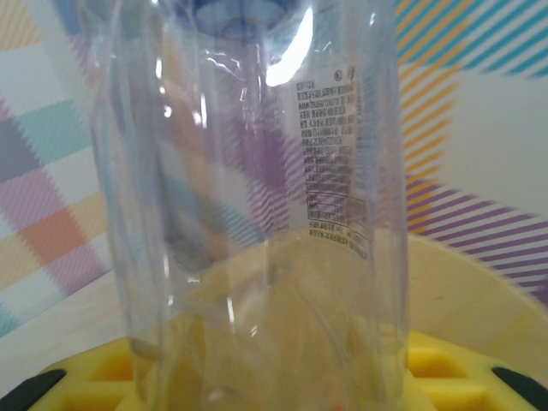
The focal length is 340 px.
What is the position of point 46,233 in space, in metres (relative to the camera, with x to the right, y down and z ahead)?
(-0.409, 0.049, 0.611)

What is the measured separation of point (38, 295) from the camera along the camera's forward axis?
64.0 centimetres

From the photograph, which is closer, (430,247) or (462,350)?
(462,350)

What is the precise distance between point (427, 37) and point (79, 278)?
2.395 ft

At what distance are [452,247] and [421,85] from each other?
0.138 meters

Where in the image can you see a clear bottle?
[249, 189]

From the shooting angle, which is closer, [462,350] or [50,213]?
[462,350]

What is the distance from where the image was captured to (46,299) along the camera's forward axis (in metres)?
0.654

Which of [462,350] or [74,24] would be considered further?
[74,24]

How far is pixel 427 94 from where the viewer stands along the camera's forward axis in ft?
0.765

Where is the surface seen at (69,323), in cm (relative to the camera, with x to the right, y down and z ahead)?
(-36.8, 21.4, 61.3)

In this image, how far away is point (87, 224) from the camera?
0.661 m

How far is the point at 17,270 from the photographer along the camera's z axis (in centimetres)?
59.9

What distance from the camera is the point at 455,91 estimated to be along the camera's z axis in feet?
0.719

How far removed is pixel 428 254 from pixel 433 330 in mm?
85

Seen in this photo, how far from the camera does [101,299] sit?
25.56 inches

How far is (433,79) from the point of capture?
0.225 metres

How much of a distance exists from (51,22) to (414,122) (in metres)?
0.555
